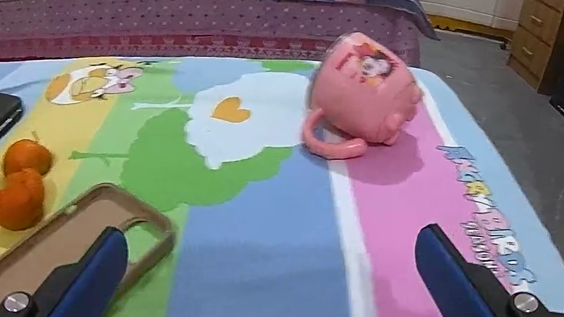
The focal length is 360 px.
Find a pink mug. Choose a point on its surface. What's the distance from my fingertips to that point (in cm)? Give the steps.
Where the fingertips would meet: pixel (272, 222), depth ≈ 12.9 cm
Pink mug: pixel (362, 89), depth ≈ 25.0 cm
Ahead = object depth - fingertip depth = 25.0 - 12.9 = 12.1 cm
Right of the fingertips ≈ 6.6 cm
Down from the fingertips ≈ -6.1 cm
Distance = √(ahead² + right² + down²) = √(12.1² + 6.6² + (-6.1)²) = 15.1 cm
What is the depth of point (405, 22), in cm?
92.7
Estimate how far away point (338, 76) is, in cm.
25.7
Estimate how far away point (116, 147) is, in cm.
26.7
